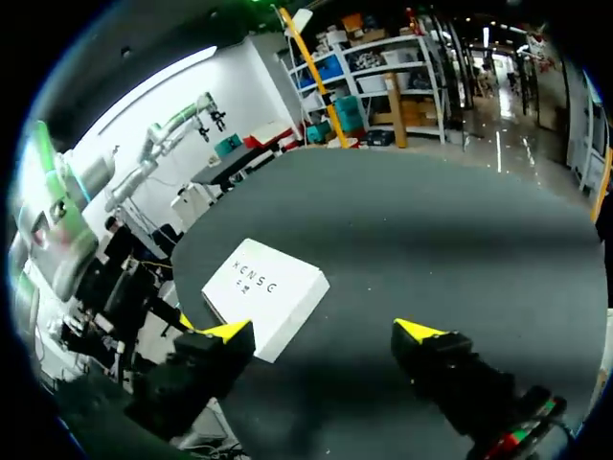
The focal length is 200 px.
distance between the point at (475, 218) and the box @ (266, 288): 14.5 inches
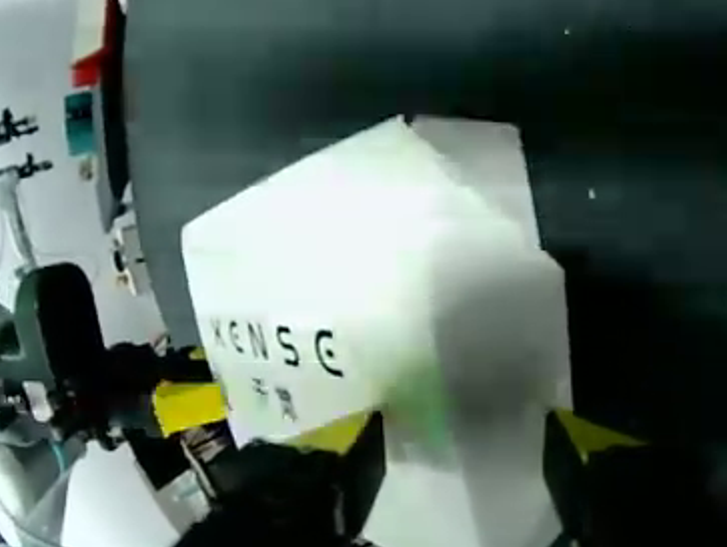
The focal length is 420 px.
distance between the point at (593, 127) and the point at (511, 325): 2.2 inches
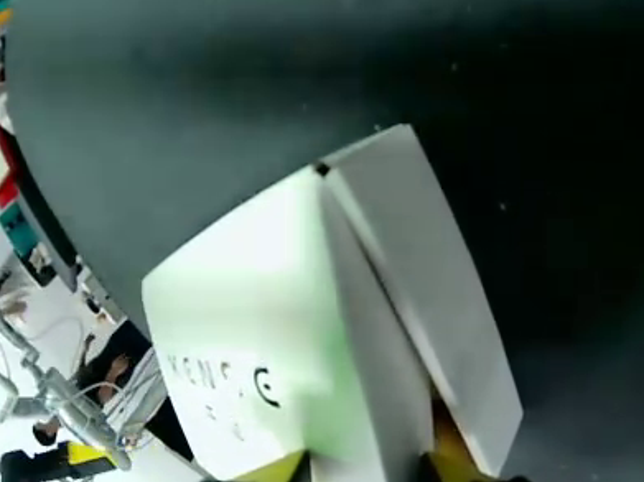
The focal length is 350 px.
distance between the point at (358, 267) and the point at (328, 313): 0.5 inches
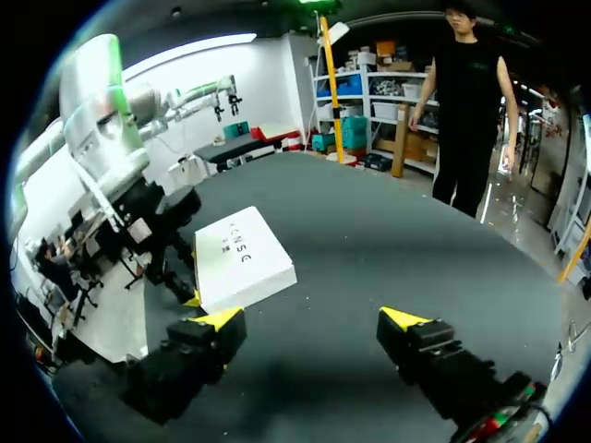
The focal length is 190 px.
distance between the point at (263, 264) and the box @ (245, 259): 1.3 inches
